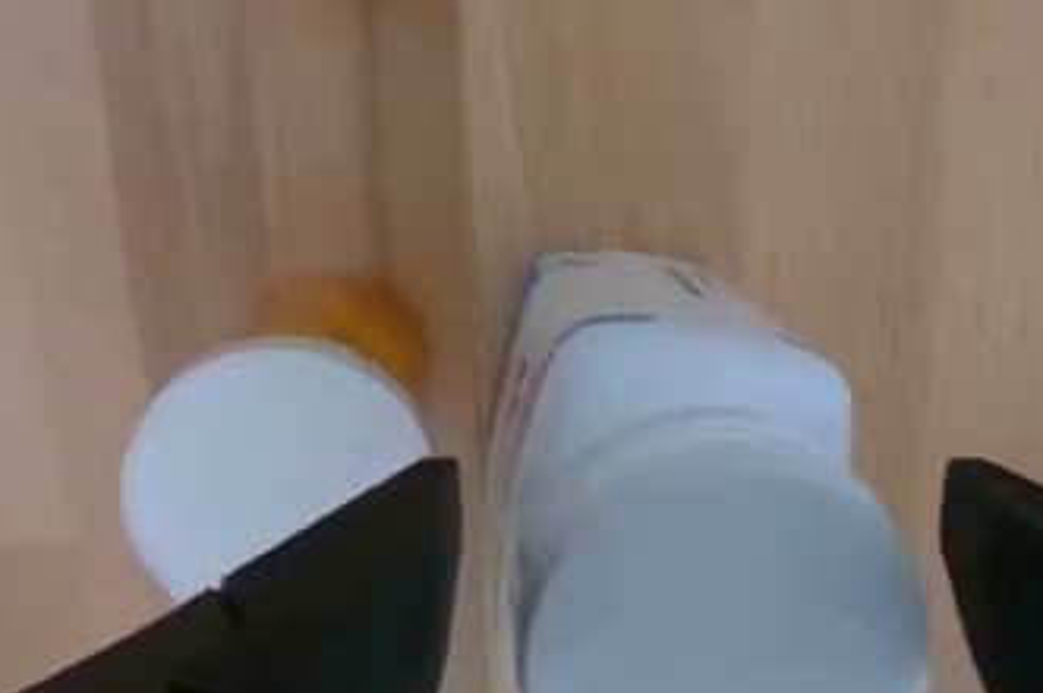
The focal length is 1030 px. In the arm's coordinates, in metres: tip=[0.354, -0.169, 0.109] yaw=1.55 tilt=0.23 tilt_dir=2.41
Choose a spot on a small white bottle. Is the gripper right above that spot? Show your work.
Small white bottle: pixel (710, 581)
Spot straight below the gripper: (716, 495)
Offset right in the image ≈ -0.004 m
Offset up in the image ≈ -0.002 m
Image right, in the arm's axes = (cos(yaw), sin(yaw)) = (cos(1.55), sin(1.55)) = (0.021, 1.000)
Image up, in the arm's axes = (-sin(yaw), cos(yaw)) = (-1.000, 0.021)
Move = offset right × image right + offset up × image up = -0.004 × (0.021, 1.000) + (-0.002) × (-1.000, 0.021) = (0.002, -0.004) m
Target = tip + move = (0.354, -0.169) + (0.002, -0.004) = (0.356, -0.173) m
Length of the move = √(0.002² + (-0.004)²) = 0.004 m
Lined up (within 0.02 m)? 0.004 < 0.02, so yes
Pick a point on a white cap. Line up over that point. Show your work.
White cap: pixel (278, 429)
Spot straight below the gripper: (716, 495)
Offset right in the image ≈ -0.052 m
Offset up in the image ≈ -0.004 m
Image right, in the arm's axes = (cos(yaw), sin(yaw)) = (cos(1.55), sin(1.55)) = (0.021, 1.000)
Image up, in the arm's axes = (-sin(yaw), cos(yaw)) = (-1.000, 0.021)
Move = offset right × image right + offset up × image up = -0.052 × (0.021, 1.000) + (-0.004) × (-1.000, 0.021) = (0.003, -0.052) m
Target = tip + move = (0.354, -0.169) + (0.003, -0.052) = (0.357, -0.221) m
Length of the move = √(0.003² + (-0.052)²) = 0.052 m
Lined up already (within 0.02 m)? 0.052 ≥ 0.02, so no
